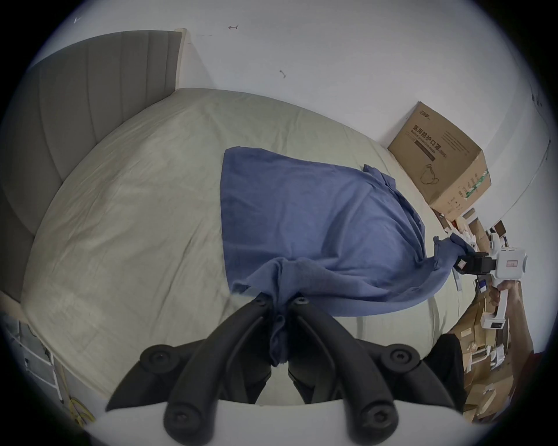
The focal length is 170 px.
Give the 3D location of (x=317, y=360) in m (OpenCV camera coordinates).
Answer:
(0.018, 0.063, 0.058)

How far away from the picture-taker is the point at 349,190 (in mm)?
412

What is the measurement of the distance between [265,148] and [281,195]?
0.168m

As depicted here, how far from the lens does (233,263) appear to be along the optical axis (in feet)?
0.708

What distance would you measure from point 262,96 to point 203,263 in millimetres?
953

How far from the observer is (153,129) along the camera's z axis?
0.334 meters

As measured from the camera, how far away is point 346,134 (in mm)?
756

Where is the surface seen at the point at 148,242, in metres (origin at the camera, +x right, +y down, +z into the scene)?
(-0.188, 0.027, 0.189)

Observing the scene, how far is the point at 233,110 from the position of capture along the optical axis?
1.677ft

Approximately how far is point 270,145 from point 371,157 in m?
0.534

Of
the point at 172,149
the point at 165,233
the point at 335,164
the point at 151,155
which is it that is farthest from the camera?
the point at 335,164

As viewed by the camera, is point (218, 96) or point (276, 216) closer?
point (276, 216)

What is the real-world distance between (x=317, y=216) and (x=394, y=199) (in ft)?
1.148

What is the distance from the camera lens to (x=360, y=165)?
548 millimetres

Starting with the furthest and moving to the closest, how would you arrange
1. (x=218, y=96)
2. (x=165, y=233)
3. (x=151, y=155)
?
(x=218, y=96) → (x=151, y=155) → (x=165, y=233)

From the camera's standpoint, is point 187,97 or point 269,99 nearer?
point 187,97

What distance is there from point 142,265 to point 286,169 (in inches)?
13.33

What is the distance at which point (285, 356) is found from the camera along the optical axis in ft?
0.300

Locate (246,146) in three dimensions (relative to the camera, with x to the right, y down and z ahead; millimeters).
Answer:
(-82, -194, 382)

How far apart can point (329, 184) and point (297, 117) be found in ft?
1.547

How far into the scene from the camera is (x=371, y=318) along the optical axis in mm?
230

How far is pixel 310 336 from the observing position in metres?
0.067
